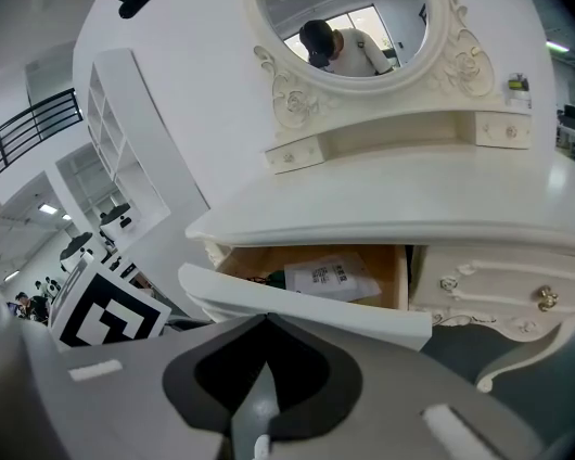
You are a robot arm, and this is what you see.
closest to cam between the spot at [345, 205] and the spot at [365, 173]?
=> The spot at [345, 205].
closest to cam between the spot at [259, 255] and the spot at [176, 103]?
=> The spot at [259, 255].
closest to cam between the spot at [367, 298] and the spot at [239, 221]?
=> The spot at [367, 298].
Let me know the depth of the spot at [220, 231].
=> 28.9 cm.
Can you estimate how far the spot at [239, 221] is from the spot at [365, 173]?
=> 25.0 cm.
